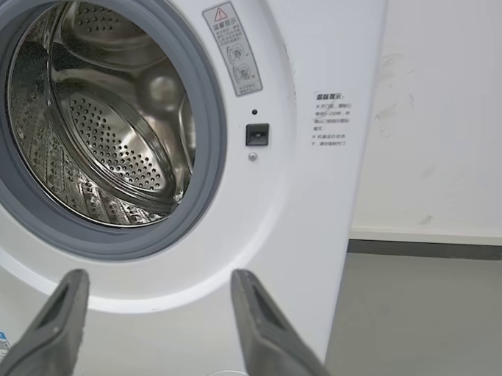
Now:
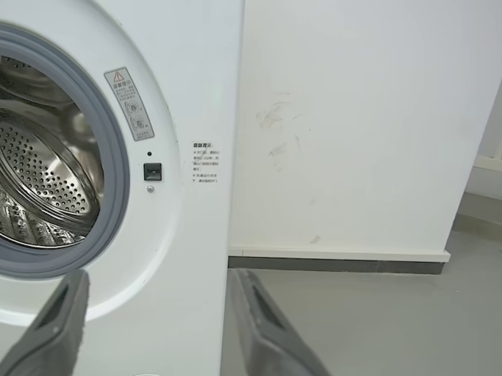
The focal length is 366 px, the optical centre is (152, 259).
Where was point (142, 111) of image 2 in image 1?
[249, 58]
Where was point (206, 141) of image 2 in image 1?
[334, 91]
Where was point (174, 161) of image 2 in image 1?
[287, 119]
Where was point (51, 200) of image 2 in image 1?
[125, 176]
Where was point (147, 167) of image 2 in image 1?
[250, 128]
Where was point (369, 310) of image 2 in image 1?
[493, 304]
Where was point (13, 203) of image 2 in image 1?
[86, 180]
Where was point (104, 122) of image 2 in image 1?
[200, 74]
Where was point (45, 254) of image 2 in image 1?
[123, 234]
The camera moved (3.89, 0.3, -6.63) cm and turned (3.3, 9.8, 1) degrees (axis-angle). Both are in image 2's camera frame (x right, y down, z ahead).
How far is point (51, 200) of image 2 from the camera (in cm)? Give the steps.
In image 1: (125, 176)
Lens distortion: small
With the camera's turn undone = (125, 176) rotated by (-3.3, -9.8, -1) degrees = (60, 197)
Shift in x = 60 - 51 = 9 px, too small to triangulate
Depth ≈ 90.0 cm
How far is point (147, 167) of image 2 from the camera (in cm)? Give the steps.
In image 1: (250, 128)
Lens distortion: small
With the camera's turn undone = (250, 128) rotated by (-3.3, -9.8, -1) degrees = (182, 154)
Shift in x = 182 - 147 = 35 px
Pixels from centre = 182 - 152 = 30 px
Depth = (focal length * move right - pixels from centre * move ahead) / shift = (366 * 3.89 - 30 * (-6.63)) / 35 = (1423.74 - (-198.9)) / 35 = 1622.64 / 35 = 46.4 cm
